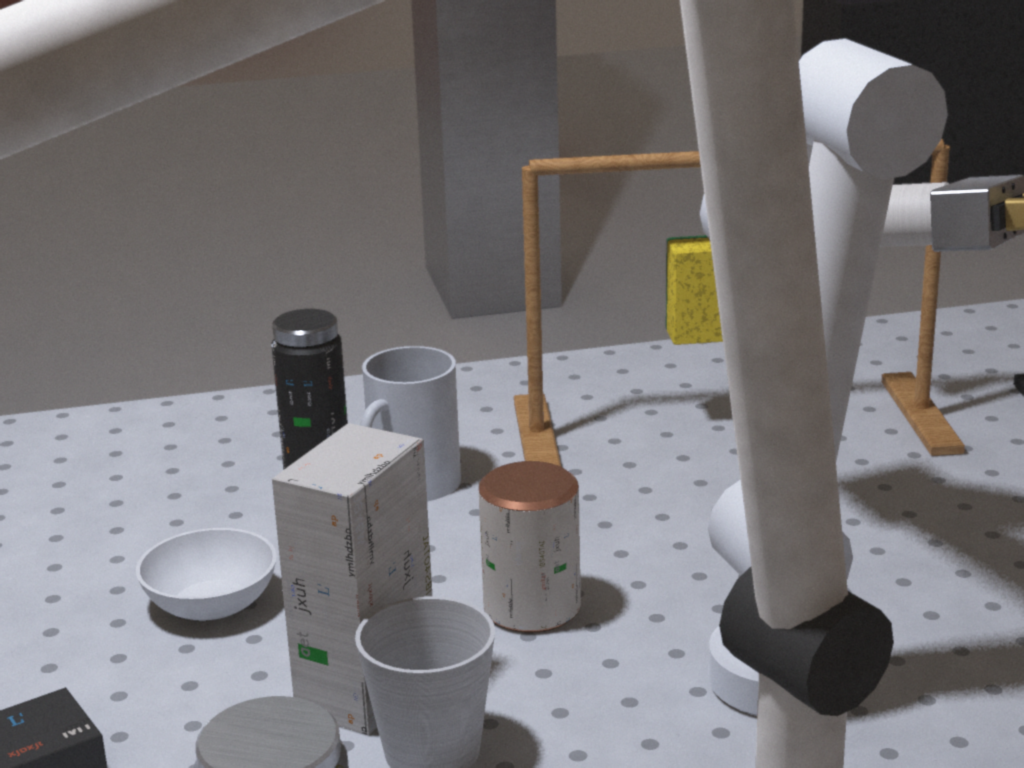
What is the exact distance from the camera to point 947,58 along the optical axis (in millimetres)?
4215

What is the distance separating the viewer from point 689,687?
1196 mm

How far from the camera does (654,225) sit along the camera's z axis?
4.169 m

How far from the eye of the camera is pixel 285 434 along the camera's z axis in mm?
1473

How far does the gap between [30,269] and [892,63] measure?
3305mm

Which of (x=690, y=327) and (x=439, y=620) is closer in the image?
(x=439, y=620)

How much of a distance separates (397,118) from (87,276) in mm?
1445

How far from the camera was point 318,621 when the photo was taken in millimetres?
1136

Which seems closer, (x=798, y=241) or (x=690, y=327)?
(x=798, y=241)

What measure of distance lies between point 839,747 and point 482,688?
241mm

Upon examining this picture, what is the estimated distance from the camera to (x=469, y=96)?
346.0 cm

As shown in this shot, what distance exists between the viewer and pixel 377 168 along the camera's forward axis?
15.322 ft

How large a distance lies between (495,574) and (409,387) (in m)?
0.223

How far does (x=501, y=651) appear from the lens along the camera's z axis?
124.5 centimetres

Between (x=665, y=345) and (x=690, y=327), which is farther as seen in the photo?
(x=665, y=345)

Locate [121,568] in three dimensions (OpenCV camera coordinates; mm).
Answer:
(-315, 149, 1371)

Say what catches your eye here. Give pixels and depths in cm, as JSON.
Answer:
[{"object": "can", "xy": [530, 546], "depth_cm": 123.1}, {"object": "box", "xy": [348, 556], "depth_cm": 110.0}]

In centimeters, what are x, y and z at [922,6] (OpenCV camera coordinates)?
(100.0, -92.0, 414.6)
